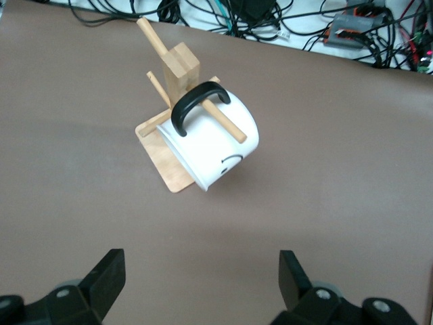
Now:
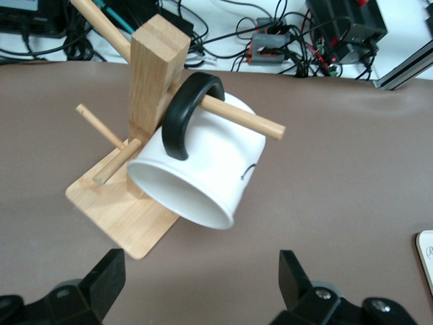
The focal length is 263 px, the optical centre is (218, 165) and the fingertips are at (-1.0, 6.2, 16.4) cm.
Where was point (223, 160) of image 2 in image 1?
[213, 144]
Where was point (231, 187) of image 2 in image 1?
[212, 166]
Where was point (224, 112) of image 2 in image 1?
[214, 114]
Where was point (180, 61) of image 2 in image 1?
[192, 74]
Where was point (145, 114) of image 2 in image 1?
[175, 98]
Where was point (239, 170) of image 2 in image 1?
[223, 155]
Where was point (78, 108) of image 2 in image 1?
[147, 74]
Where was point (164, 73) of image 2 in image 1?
[178, 82]
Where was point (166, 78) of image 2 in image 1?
[180, 85]
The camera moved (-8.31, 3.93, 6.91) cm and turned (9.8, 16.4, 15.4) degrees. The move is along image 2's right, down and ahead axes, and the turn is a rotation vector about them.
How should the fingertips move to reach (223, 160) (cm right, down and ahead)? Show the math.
Match in image 1: (213, 144)
Lens distortion: small
Corrected for the turn = (213, 144) rotated by (-9.8, -16.4, -15.4) degrees = (136, 202)
Parallax in x = 136 - 223 = -87 px
Pixels from centre = 136 - 218 = -82 px
Depth = (focal length * move right - pixels from centre * move ahead) / parallax = (263 * (-8.31) - (-82) * 6.91) / (-87) = (-2185.53 - (-566.62)) / (-87) = -1618.91 / (-87) = 18.6 cm
Right of the camera = (x - centre x) * depth / focal length = (223 - 218) * 18.6 / 263 = 0.4 cm
Down from the camera = (y - centre y) * depth / focal length = (160 - 165) * 18.6 / 263 = -0.4 cm
From the fingertips = (right, down, depth) - fingertips = (0.4, -0.4, 18.6) - (-1.0, 6.2, 16.4) = (1.4, -6.6, 2.2) cm
Between the fingers? no
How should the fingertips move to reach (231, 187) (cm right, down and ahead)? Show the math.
Match in image 1: (212, 166)
Lens distortion: small
Corrected for the turn = (212, 166) rotated by (-9.8, -16.4, -15.4) degrees = (141, 225)
Parallax in x = 141 - 231 = -90 px
Pixels from centre = 141 - 218 = -77 px
Depth = (focal length * move right - pixels from centre * move ahead) / parallax = (263 * (-8.31) - (-77) * 6.91) / (-90) = (-2185.53 - (-532.07)) / (-90) = -1653.46 / (-90) = 18.4 cm
Right of the camera = (x - centre x) * depth / focal length = (231 - 218) * 18.4 / 263 = 0.9 cm
Down from the camera = (y - centre y) * depth / focal length = (187 - 165) * 18.4 / 263 = 1.5 cm
From the fingertips = (right, down, depth) - fingertips = (0.9, 1.5, 18.4) - (-1.0, 6.2, 16.4) = (1.9, -4.7, 2.0) cm
Between the fingers? no
